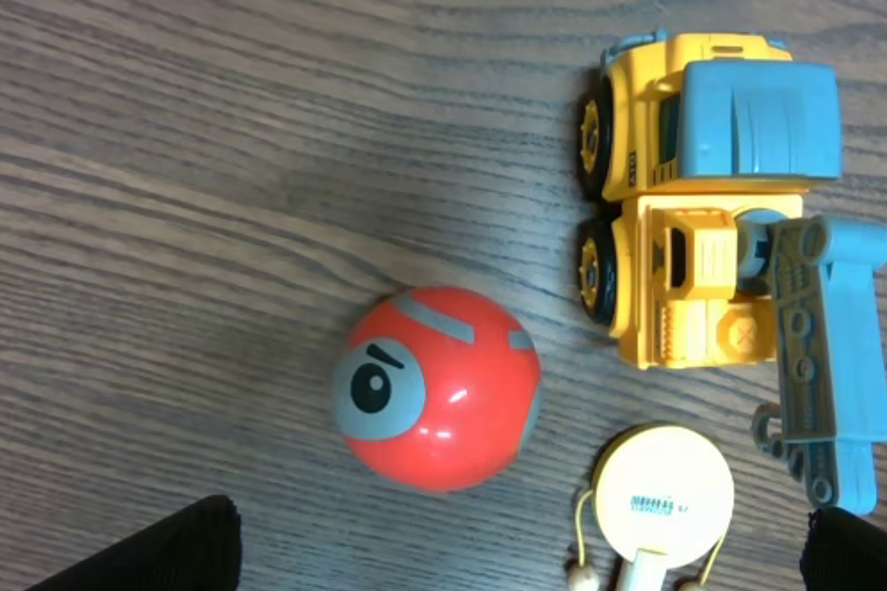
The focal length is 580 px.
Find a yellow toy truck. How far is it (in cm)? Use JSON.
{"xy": [707, 114], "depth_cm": 13.2}
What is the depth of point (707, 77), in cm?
13.3
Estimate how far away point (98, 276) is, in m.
0.182
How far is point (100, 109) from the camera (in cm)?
17.8
